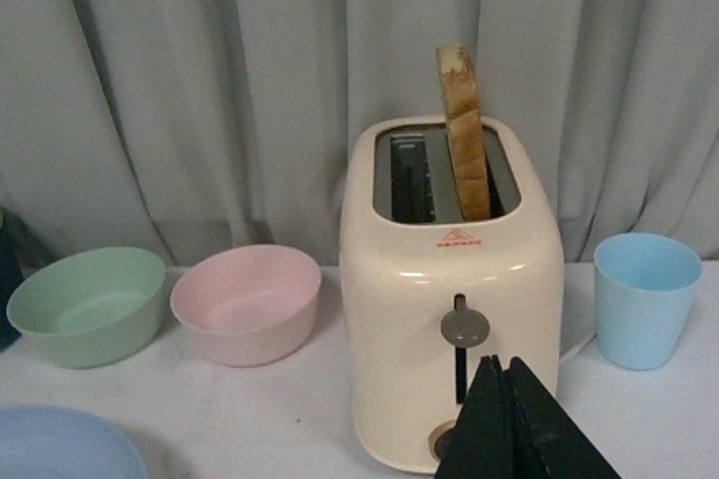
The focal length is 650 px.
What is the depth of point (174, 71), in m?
0.497
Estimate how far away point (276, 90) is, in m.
0.488
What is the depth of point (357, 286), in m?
0.351
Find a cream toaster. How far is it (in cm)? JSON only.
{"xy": [453, 291], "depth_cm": 33.4}
